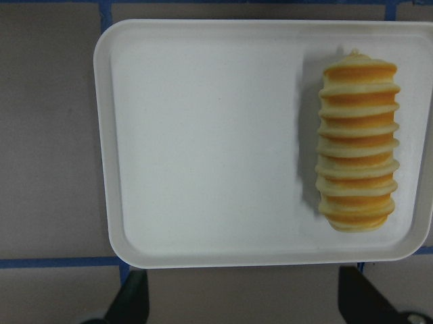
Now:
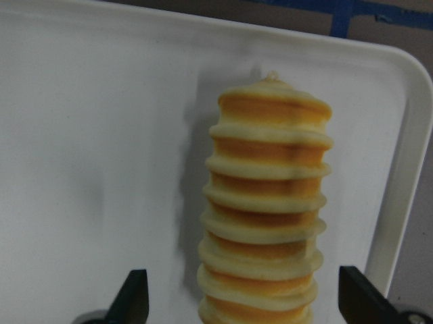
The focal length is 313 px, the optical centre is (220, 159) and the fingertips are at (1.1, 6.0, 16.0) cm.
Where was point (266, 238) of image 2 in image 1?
[368, 152]
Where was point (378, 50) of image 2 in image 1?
[419, 25]
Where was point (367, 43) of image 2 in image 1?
[412, 22]
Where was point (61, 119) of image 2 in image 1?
[215, 101]
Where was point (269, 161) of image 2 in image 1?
[367, 104]
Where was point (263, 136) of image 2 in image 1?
[363, 90]
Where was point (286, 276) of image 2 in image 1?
[382, 173]
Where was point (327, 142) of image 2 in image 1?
[398, 88]
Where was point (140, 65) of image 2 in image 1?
[265, 57]
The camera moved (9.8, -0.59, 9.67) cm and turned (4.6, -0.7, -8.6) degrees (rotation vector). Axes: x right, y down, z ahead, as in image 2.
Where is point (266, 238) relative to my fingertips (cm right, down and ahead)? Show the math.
Same point in image 1: (368, 152)
Lens distortion: small
Without the rotation = (368, 152) rotated by (-4.6, 0.7, 8.6) degrees = (371, 200)
Parallax in x = 371 − 266 = 105 px
Pixels from centre = 371 − 220 = 151 px
Depth = (focal length × move right − pixels from centre × move ahead) / parallax = (313 × 9.8 − 151 × 9.67) / 105 = (3067.4 − 1460.17) / 105 = 1607.23 / 105 = 15.3 cm
Right of the camera = (x − centre x) × depth / focal length = (266 − 220) × 15.3 / 313 = 2.2 cm
Down from the camera = (y − centre y) × depth / focal length = (238 − 159) × 15.3 / 313 = 3.9 cm
From the fingertips = (right, down, depth) − fingertips = (2.2, 3.9, 15.3) − (1.1, 6.0, 16.0) = (1.1, -2.1, -0.7) cm
Between the fingers? no
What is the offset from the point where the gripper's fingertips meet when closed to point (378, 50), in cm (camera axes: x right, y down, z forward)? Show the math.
Same point in image 1: (419, 25)
Lens distortion: small
Without the rotation = (419, 25) rotated by (-4.6, 0.7, 8.6) degrees = (435, 83)
Parallax in x = 435 − 378 = 57 px
Pixels from centre = 435 − 220 = 215 px
Depth = (focal length × move right − pixels from centre × move ahead) / parallax = (313 × 9.8 − 215 × 9.67) / 57 = (3067.4 − 2079.05) / 57 = 988.35 / 57 = 17.3 cm
Right of the camera = (x − centre x) × depth / focal length = (378 − 220) × 17.3 / 313 = 8.7 cm
Down from the camera = (y − centre y) × depth / focal length = (50 − 159) × 17.3 / 313 = -6.0 cm
From the fingertips = (right, down, depth) − fingertips = (8.7, -6.0, 17.3) − (1.1, 6.0, 16.0) = (7.6, -12.0, 1.3) cm
Between the fingers? no
